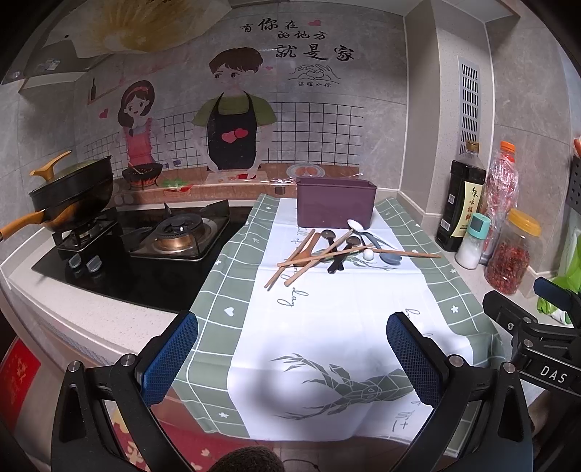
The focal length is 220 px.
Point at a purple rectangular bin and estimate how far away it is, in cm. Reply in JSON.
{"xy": [327, 202], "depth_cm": 49.8}
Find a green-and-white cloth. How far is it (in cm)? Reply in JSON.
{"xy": [299, 361], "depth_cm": 22.4}
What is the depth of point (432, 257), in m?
0.405
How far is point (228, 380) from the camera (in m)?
0.201
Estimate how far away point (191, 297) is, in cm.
31.8
